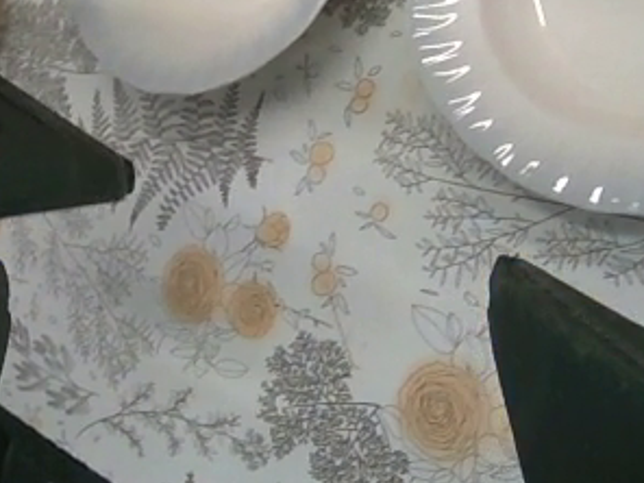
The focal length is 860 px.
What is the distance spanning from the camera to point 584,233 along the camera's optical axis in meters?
0.336

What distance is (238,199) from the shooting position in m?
0.427

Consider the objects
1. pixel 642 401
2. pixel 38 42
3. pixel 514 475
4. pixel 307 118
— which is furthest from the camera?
pixel 38 42

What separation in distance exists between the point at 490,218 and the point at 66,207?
0.193 meters

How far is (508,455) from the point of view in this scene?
0.345 meters

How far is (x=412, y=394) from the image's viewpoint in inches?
14.48

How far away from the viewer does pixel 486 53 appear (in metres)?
0.332

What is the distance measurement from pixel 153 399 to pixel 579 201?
0.807ft

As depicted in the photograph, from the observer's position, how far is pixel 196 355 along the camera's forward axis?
432 mm

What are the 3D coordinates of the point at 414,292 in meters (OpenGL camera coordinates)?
(0.039, -0.021, -0.371)

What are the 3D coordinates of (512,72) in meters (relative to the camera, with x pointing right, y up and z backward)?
(0.072, 0.065, -0.329)

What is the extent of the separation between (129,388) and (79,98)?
0.573ft

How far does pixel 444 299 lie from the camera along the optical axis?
1.194 ft

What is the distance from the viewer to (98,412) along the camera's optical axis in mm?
464

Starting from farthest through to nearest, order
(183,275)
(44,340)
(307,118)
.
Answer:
(44,340) > (183,275) > (307,118)

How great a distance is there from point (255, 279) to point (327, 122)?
8.3cm

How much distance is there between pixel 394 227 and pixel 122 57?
166 millimetres

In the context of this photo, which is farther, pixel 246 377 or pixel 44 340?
pixel 44 340

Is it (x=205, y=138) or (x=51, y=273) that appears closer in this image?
(x=205, y=138)

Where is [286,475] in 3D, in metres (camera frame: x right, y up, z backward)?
(-0.017, -0.105, -0.397)

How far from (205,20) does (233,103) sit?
1.77 inches

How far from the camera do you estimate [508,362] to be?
5.63 inches

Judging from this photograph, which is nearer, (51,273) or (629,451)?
(629,451)
